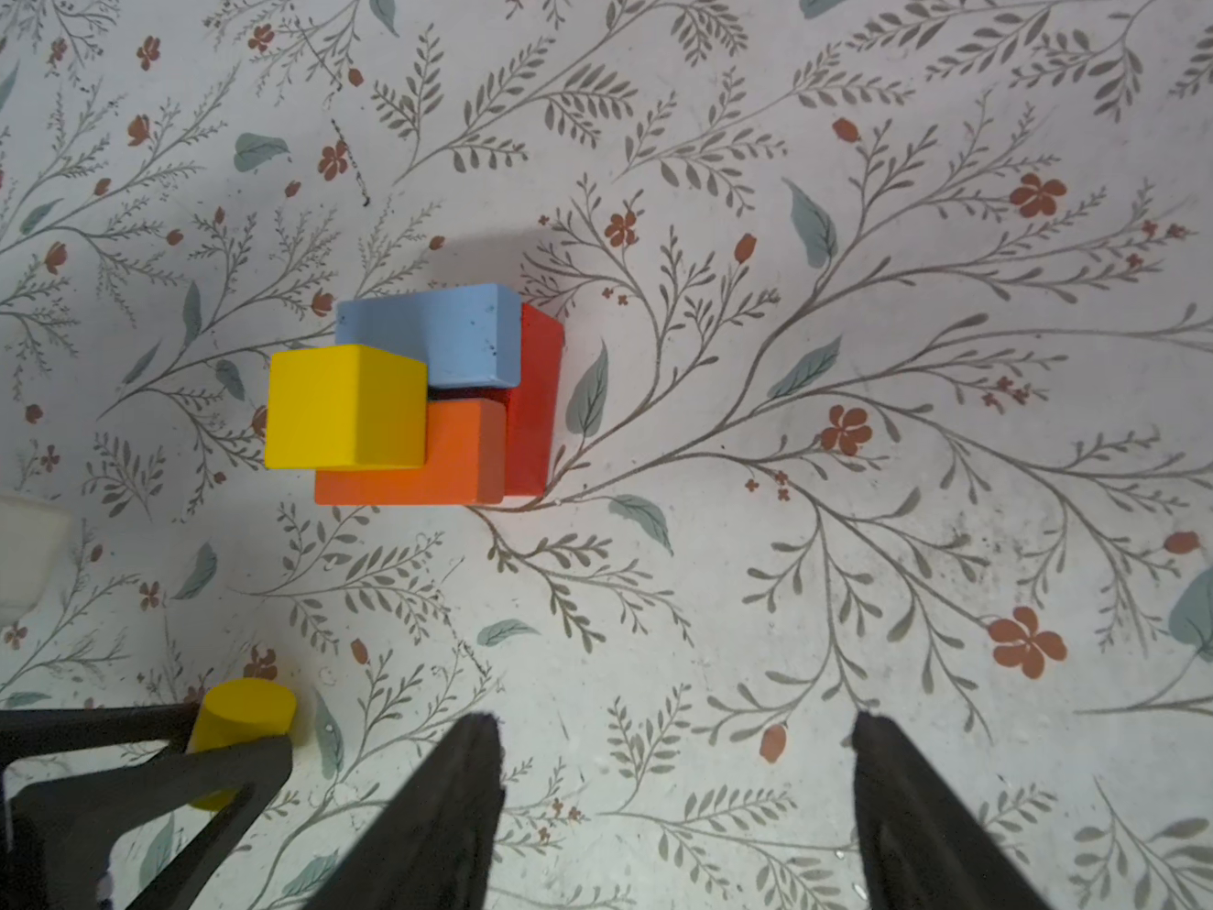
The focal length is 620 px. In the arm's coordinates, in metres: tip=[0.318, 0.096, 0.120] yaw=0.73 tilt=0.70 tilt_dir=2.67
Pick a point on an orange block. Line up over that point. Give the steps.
Orange block: pixel (459, 475)
Where the gripper would land: (768, 630)
Gap right in the image ≈ -0.083 m
Gap up in the image ≈ 0.045 m
Image right, in the arm's axes = (cos(yaw), sin(yaw)) = (cos(0.73), sin(0.73)) = (0.745, 0.667)
Image up, in the arm's axes = (-sin(yaw), cos(yaw)) = (-0.667, 0.745)
Move = gap right · image right + gap up · image up = -0.083 · (0.745, 0.667) + 0.045 · (-0.667, 0.745) = (-0.092, -0.022) m
Target = tip + move = (0.318, 0.096) + (-0.092, -0.022) = (0.226, 0.074) m
Length of the move = √((-0.092)² + (-0.022)²) = 0.095 m
Lined up before the move (within 0.02 m)? 0.095 ≥ 0.02, so no
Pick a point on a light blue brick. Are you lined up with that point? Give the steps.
Light blue brick: pixel (453, 330)
Where the gripper would land: (768, 630)
Gap right in the image ≈ -0.087 m
Gap up in the image ≈ 0.087 m
Image right, in the arm's axes = (cos(yaw), sin(yaw)) = (cos(0.73), sin(0.73)) = (0.745, 0.667)
Image up, in the arm's axes = (-sin(yaw), cos(yaw)) = (-0.667, 0.745)
Move = gap right · image right + gap up · image up = -0.087 · (0.745, 0.667) + 0.087 · (-0.667, 0.745) = (-0.123, 0.007) m
Target = tip + move = (0.318, 0.096) + (-0.123, 0.007) = (0.195, 0.103) m
Length of the move = √((-0.123)² + 0.007²) = 0.123 m
Lined up (within 0.02 m)? 0.123 ≥ 0.02, so no
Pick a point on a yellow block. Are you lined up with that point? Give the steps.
Yellow block: pixel (344, 395)
Where the gripper would land: (768, 630)
Gap right in the image ≈ -0.098 m
Gap up in the image ≈ 0.063 m
Image right, in the arm's axes = (cos(yaw), sin(yaw)) = (cos(0.73), sin(0.73)) = (0.745, 0.667)
Image up, in the arm's axes = (-sin(yaw), cos(yaw)) = (-0.667, 0.745)
Move = gap right · image right + gap up · image up = -0.098 · (0.745, 0.667) + 0.063 · (-0.667, 0.745) = (-0.115, -0.018) m
Target = tip + move = (0.318, 0.096) + (-0.115, -0.018) = (0.203, 0.078) m
Length of the move = √((-0.115)² + (-0.018)²) = 0.116 m
Lined up (within 0.02 m)? 0.116 ≥ 0.02, so no
